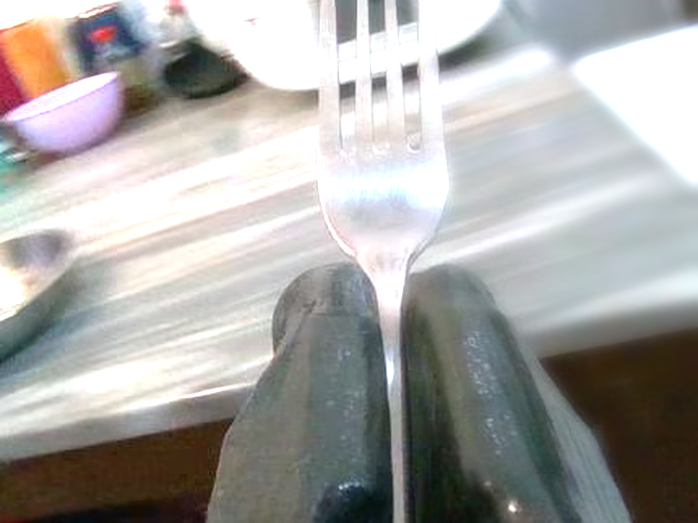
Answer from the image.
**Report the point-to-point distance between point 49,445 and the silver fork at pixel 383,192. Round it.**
25 centimeters

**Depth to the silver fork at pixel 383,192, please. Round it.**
11 centimeters

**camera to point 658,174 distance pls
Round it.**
32 centimeters

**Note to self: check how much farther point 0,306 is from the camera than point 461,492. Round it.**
35 centimeters

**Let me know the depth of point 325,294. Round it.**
9 centimeters

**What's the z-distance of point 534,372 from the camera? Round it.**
7 centimeters

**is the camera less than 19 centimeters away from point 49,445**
No

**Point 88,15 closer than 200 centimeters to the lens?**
Yes

